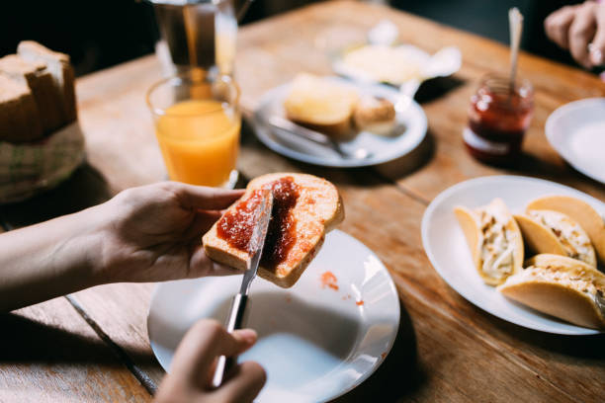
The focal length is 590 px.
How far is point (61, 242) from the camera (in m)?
0.482
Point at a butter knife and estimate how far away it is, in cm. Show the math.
Pixel: (246, 280)
Endpoints: (216, 386), (270, 191)
Span in pixels = sqrt((270 - 216)^2 + (386 - 191)^2) = 202 px
Actual span: about 15.4 cm
Depth = focal length * actual span / span in pixels = 590 * 15.4 / 202 = 45.0 cm
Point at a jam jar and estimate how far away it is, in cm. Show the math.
Pixel: (498, 120)
Endpoints: (486, 162), (507, 77)
Span in pixels = sqrt((507 - 486)^2 + (162 - 77)^2) = 88 px
Actual span: about 9.2 cm
Depth = focal length * actual span / span in pixels = 590 * 9.2 / 88 = 61.7 cm
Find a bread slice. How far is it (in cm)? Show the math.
Pixel: (285, 226)
Endpoints: (215, 260), (338, 194)
Span in pixels = sqrt((338 - 215)^2 + (260 - 194)^2) = 140 px
Actual span: about 11.5 cm
Depth = focal length * actual span / span in pixels = 590 * 11.5 / 140 = 48.5 cm
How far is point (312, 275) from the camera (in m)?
0.510
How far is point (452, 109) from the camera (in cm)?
73.4
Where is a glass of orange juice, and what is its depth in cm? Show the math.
Pixel: (198, 127)
Endpoints: (185, 73), (213, 186)
Span in pixels = sqrt((213 - 185)^2 + (186 - 73)^2) = 116 px
Actual span: about 11.6 cm
Depth = focal length * actual span / span in pixels = 590 * 11.6 / 116 = 59.0 cm
